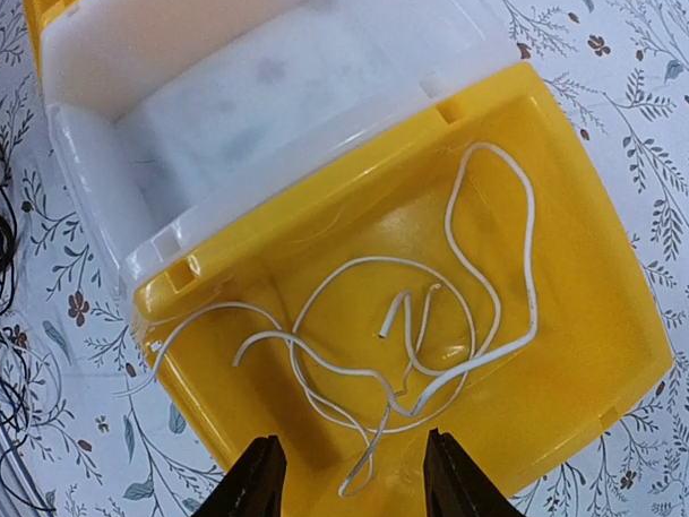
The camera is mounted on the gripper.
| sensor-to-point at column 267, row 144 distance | 17.9 cm |
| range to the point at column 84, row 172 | 13.8 cm |
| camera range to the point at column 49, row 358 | 18.3 cm |
